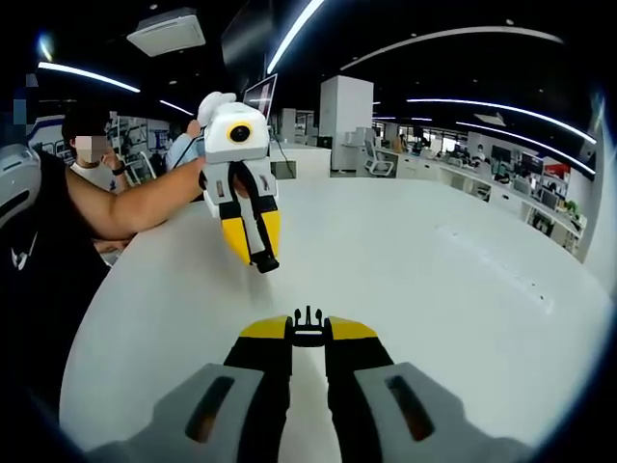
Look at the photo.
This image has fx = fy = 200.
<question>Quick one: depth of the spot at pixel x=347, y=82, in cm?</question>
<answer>About 366.3 centimeters</answer>
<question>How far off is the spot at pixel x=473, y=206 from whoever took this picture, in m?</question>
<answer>About 0.572 meters</answer>
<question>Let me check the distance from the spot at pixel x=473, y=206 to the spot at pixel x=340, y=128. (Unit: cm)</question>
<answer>About 417.2 centimeters</answer>
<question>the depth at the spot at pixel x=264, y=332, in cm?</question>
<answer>About 8.9 centimeters</answer>
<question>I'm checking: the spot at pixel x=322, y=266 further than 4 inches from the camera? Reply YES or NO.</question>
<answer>YES</answer>
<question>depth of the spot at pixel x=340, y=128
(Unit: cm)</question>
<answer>About 411.3 centimeters</answer>
